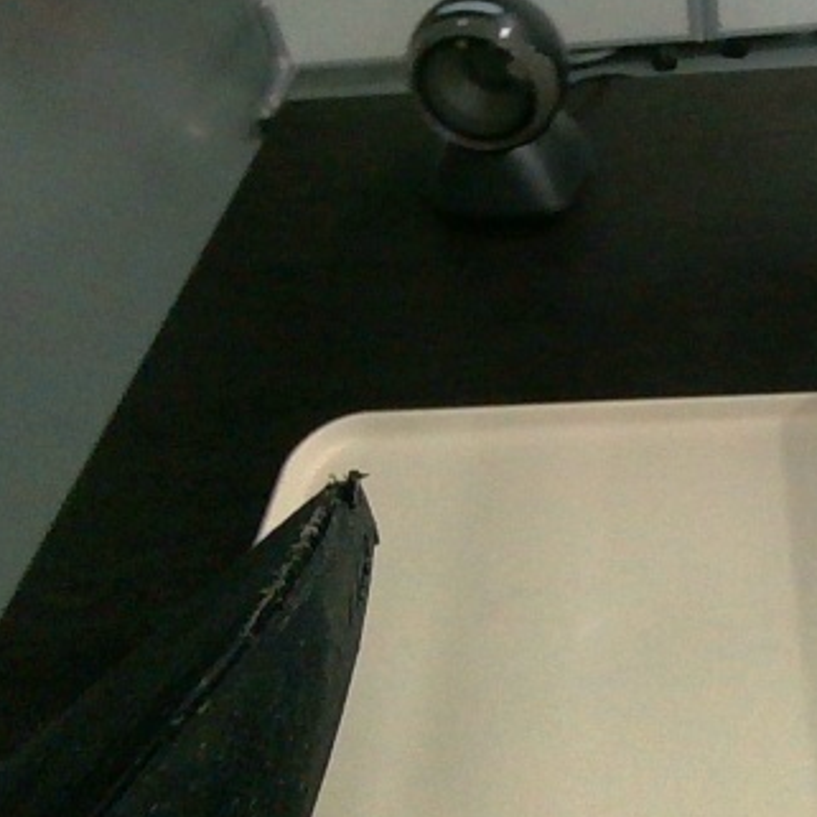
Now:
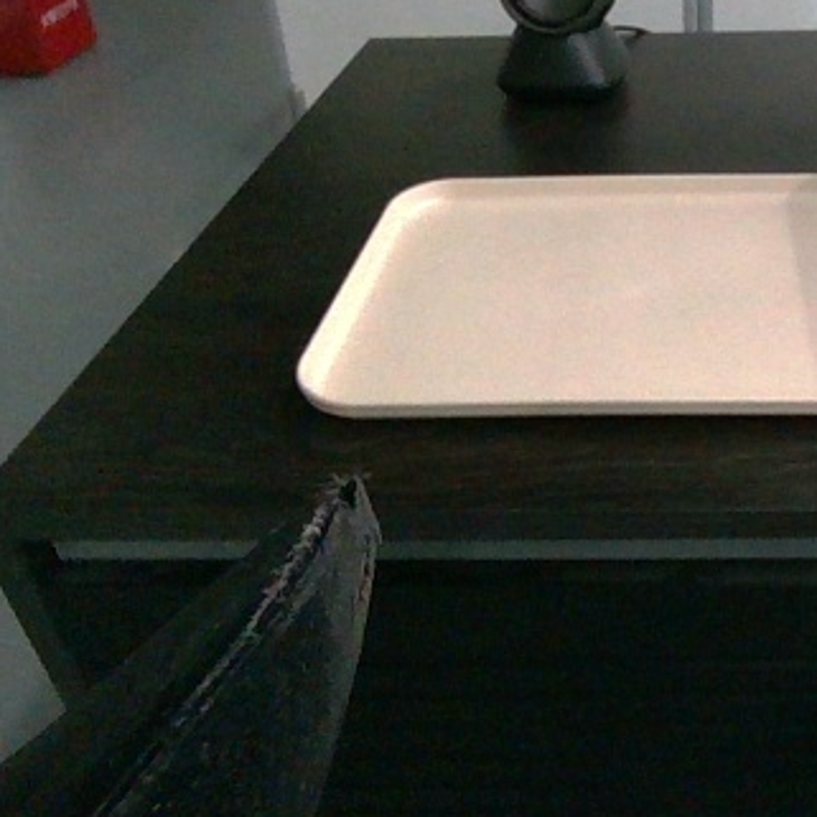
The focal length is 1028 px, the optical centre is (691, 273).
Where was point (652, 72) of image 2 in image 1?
[623, 157]
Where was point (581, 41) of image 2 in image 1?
[527, 153]
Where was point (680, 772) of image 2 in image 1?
out of view
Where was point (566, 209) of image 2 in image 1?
[508, 451]
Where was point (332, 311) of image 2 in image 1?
hidden
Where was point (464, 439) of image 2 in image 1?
out of view
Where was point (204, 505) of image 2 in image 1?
out of view
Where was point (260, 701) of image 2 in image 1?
on the gripper
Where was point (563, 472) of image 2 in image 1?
out of view
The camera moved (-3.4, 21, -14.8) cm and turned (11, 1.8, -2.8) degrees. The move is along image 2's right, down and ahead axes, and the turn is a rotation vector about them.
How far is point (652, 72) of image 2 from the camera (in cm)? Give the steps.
Match in image 1: (623, 157)
Lens distortion: small
Without the rotation = (623, 157) rotated by (-11, -1.8, 2.8) degrees = (592, 351)
Disparity in y = 351 − 72 = 279 px
Pixels from centre = 351 − 273 = 78 px
Depth = (focal length × move down − pixels from centre × move ahead) / disparity = (1028 × 21 − 78 × (-14.8)) / 279 = (21588 − (-1154.4)) / 279 = 22742.4 / 279 = 81.5 cm
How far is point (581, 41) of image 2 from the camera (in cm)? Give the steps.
Match in image 1: (527, 153)
Lens distortion: small
Without the rotation = (527, 153) rotated by (-11, -1.8, 2.8) degrees = (496, 342)
Disparity in y = 342 − 41 = 301 px
Pixels from centre = 342 − 273 = 69 px
Depth = (focal length × move down − pixels from centre × move ahead) / disparity = (1028 × 21 − 69 × (-14.8)) / 301 = (21588 − (-1021.2)) / 301 = 22609.2 / 301 = 75.1 cm
